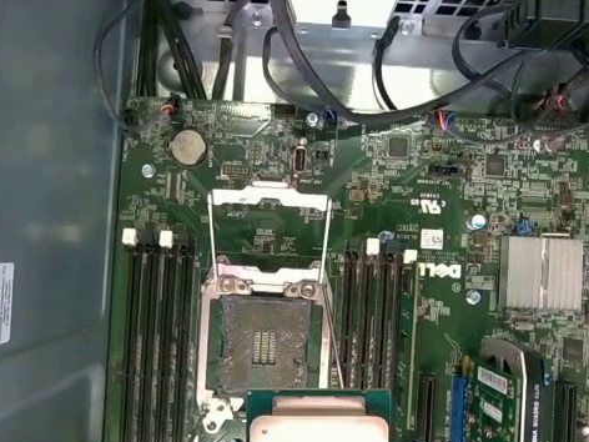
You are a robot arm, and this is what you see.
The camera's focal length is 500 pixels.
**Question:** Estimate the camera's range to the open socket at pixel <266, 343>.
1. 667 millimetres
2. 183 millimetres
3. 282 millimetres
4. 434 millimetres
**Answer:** 3.

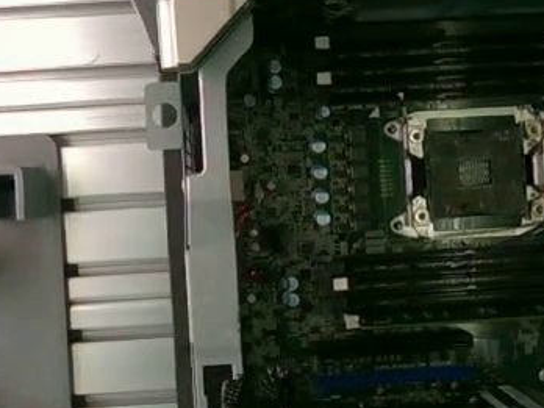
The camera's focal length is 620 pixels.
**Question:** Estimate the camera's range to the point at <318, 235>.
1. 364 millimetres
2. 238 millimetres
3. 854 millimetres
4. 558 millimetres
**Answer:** 1.

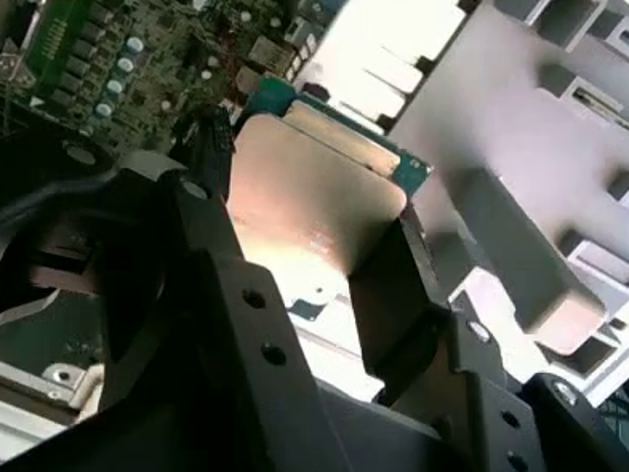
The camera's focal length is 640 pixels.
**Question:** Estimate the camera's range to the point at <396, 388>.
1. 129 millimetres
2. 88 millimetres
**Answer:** 1.

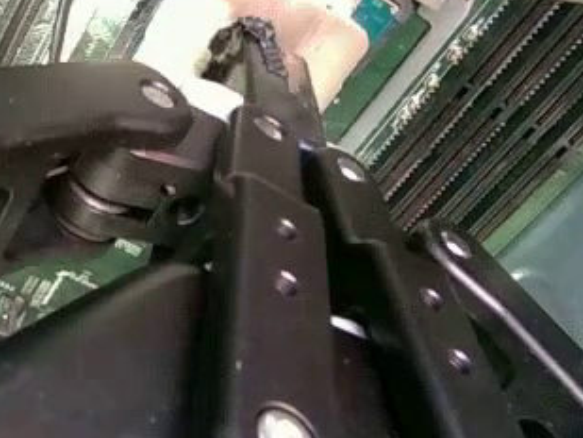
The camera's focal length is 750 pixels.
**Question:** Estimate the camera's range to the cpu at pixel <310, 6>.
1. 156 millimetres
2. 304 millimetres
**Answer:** 1.

